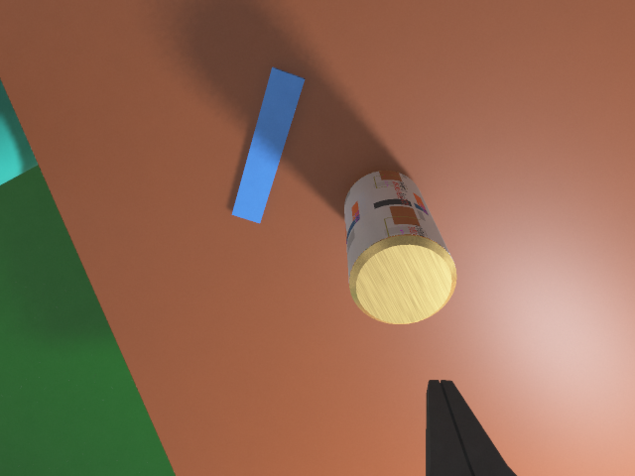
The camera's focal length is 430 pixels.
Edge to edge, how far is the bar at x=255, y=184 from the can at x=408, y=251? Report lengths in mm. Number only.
62

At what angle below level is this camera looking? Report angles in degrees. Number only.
62

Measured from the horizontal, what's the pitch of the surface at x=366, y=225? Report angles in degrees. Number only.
90

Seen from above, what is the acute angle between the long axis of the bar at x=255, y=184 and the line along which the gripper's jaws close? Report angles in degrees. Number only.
71

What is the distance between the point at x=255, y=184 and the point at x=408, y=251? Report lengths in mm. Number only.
159

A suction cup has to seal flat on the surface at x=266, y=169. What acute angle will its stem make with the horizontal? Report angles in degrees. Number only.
90

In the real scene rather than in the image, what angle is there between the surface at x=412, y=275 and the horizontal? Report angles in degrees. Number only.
0

